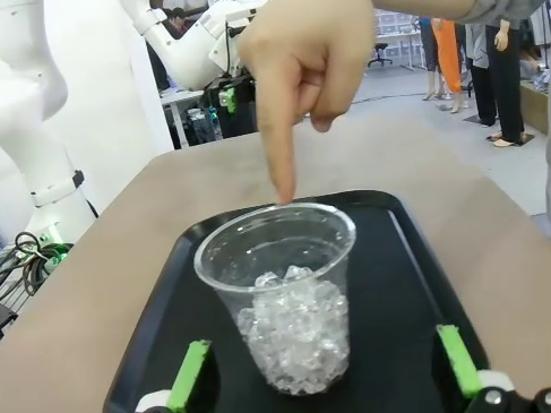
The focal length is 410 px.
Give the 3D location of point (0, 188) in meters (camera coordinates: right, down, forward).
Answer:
(-1.507, -0.105, 1.864)

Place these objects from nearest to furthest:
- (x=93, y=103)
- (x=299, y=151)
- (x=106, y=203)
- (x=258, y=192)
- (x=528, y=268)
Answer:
1. (x=528, y=268)
2. (x=258, y=192)
3. (x=299, y=151)
4. (x=93, y=103)
5. (x=106, y=203)

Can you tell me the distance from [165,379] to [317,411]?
0.123 m

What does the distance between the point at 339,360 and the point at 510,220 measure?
26.4cm

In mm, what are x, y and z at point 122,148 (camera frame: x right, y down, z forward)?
(-693, -262, 1737)

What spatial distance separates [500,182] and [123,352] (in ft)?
8.367

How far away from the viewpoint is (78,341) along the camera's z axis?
354 mm

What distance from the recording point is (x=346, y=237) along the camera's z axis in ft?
0.727

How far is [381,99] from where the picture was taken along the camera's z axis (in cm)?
448.2

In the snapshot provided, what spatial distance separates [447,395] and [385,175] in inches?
18.23

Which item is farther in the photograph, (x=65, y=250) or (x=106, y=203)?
(x=106, y=203)

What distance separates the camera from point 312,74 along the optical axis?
251 millimetres

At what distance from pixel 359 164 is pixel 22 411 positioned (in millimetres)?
536

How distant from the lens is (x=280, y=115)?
0.786 ft

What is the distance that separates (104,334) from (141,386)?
9.8 cm

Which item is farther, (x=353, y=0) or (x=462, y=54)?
(x=462, y=54)

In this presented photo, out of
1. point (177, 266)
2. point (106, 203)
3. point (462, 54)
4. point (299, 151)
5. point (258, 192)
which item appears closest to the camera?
point (177, 266)

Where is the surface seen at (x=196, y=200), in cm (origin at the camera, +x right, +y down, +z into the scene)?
(-11.9, -0.9, 60.1)

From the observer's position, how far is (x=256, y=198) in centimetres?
56.1

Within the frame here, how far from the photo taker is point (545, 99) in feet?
9.259

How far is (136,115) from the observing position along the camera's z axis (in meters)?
1.670

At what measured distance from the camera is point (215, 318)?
34.6 centimetres
